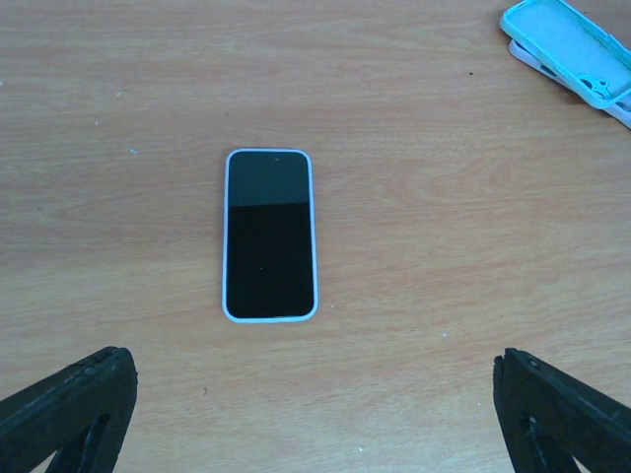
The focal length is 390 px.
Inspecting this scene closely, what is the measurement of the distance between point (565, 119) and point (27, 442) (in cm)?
49.8

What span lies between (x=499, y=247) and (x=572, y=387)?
1.026 ft

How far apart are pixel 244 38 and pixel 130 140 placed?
0.15 meters

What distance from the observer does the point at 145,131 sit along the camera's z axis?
0.35 m

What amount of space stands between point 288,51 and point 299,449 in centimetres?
36.5

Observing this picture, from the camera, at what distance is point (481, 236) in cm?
35.9

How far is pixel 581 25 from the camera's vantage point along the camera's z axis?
1.404 ft

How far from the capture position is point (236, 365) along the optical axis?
301 mm

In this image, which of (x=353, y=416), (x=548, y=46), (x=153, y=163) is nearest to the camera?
(x=353, y=416)

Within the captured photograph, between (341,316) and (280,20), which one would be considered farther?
(280,20)

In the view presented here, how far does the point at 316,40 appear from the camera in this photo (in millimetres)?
401

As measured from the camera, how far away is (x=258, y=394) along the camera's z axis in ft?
0.98

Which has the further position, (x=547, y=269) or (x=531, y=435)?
(x=547, y=269)

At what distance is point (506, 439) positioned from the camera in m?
0.09

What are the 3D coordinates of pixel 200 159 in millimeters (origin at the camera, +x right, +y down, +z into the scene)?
(-101, -67, 347)

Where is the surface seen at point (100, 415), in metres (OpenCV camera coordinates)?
(-0.045, 0.038, 0.081)

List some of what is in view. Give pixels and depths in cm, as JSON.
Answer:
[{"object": "table", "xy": [463, 256], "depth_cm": 35.1}, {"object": "phone", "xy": [271, 236], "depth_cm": 32.3}]

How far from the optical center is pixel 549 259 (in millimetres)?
361
